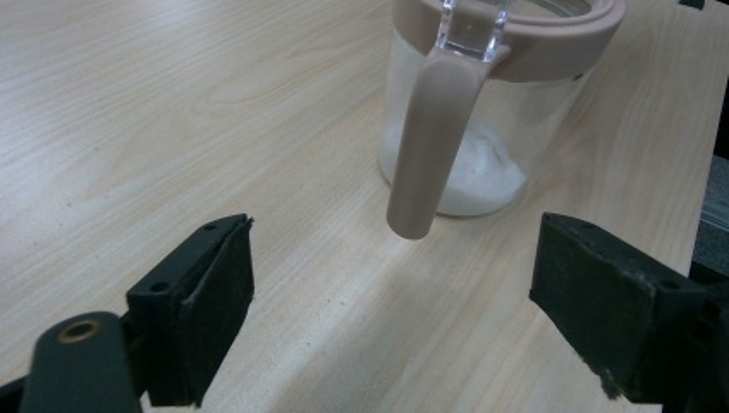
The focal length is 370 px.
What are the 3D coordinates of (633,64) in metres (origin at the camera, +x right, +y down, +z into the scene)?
(0.210, -0.111, 0.289)

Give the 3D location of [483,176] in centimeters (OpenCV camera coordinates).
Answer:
(5.1, -1.3, 16.1)

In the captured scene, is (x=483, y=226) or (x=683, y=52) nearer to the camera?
(x=483, y=226)

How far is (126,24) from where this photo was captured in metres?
0.278

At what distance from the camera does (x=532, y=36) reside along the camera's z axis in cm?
10.9

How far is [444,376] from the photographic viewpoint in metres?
0.136

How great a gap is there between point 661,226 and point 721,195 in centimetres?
115.5

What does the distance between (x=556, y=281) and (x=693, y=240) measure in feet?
0.509

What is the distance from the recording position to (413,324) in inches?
5.81

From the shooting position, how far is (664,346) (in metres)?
0.060

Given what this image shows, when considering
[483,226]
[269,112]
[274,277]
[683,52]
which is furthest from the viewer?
[683,52]

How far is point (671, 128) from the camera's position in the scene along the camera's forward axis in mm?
239

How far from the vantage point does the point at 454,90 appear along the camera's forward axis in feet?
0.337

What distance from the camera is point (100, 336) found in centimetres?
6.2

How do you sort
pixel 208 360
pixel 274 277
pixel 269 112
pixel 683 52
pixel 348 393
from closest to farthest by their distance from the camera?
pixel 208 360 < pixel 348 393 < pixel 274 277 < pixel 269 112 < pixel 683 52

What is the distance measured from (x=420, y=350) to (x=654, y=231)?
13.7cm

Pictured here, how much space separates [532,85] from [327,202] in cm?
10.2

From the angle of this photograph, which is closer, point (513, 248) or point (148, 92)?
point (513, 248)

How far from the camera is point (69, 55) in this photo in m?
0.247

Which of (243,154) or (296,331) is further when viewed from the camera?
(243,154)

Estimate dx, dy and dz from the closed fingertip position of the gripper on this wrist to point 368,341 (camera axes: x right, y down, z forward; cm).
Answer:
(-0.8, 4.4, 2.9)

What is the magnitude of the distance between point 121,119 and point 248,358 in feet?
0.529

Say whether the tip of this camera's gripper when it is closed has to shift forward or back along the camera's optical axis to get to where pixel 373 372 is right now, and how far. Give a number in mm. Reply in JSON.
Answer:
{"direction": "forward", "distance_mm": 22}

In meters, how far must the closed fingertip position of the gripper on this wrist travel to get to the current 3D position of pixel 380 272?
0.052

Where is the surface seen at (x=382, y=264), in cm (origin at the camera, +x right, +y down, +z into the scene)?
(0.8, 2.5, 16.4)

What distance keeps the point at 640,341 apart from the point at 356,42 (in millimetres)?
272

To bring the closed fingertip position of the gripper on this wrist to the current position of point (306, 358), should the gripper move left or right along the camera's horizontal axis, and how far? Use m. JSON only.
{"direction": "left", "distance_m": 0.031}
